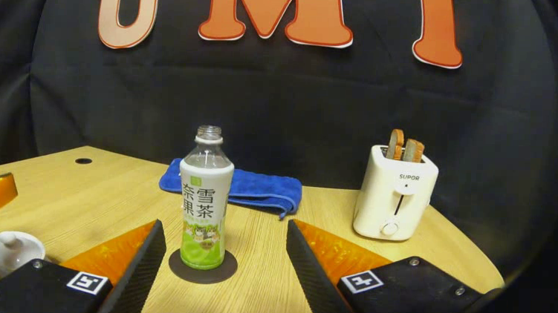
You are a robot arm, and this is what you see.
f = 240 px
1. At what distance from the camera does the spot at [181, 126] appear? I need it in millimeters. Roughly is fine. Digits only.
571
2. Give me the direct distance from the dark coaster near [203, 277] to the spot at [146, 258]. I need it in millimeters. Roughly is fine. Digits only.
210
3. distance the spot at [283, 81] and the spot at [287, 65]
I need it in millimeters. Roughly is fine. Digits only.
42
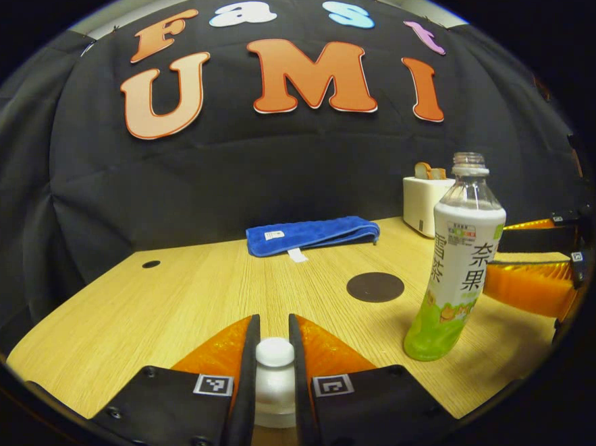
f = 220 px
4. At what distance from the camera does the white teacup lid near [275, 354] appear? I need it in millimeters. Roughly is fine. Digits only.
98
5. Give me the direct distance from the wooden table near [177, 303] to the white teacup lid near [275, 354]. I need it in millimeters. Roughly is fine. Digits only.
313
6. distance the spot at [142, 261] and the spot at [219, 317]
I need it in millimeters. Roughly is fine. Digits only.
429
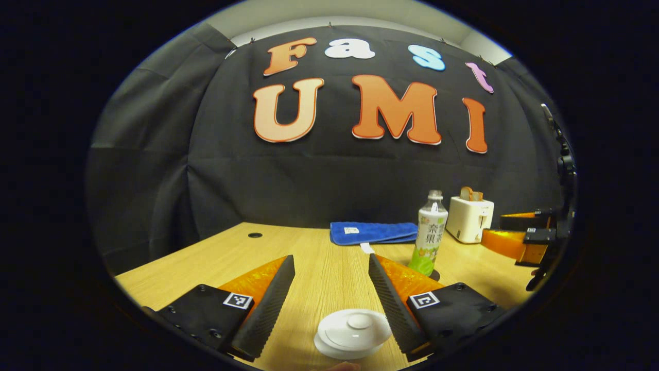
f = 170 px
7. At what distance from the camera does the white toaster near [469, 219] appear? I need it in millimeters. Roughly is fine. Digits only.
397
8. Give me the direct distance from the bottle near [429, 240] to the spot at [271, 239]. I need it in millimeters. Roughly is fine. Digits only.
502
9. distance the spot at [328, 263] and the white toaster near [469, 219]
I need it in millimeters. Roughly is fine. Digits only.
484
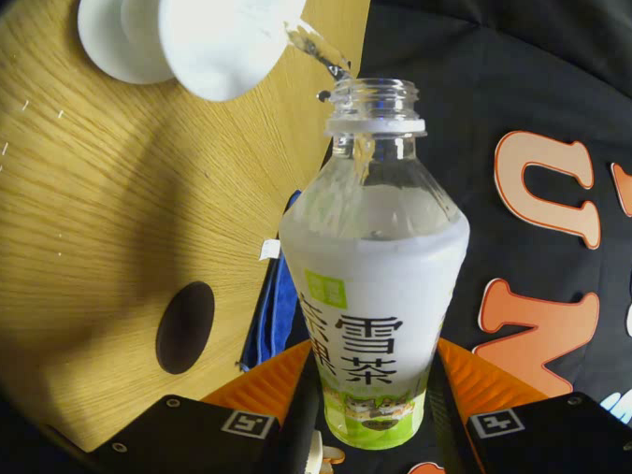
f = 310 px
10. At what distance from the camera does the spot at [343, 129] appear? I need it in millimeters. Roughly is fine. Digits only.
73
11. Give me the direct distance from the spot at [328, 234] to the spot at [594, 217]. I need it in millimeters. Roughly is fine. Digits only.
734
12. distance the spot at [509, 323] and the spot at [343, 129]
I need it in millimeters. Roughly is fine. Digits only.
561
